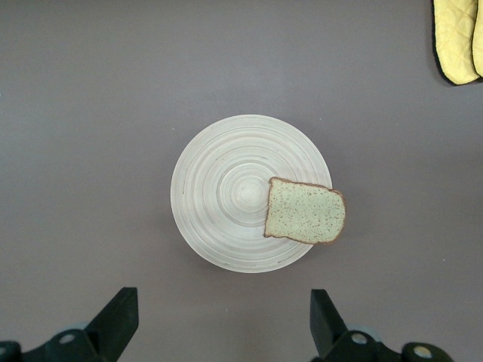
Do you know how wide the bread near (306, 213) is (cm)?
Answer:
About 13.9cm across.
Please compute the straight-line distance between the plate near (227, 165) and the bread near (306, 213). I need it in cm.
Answer:
The distance is about 17.1cm.
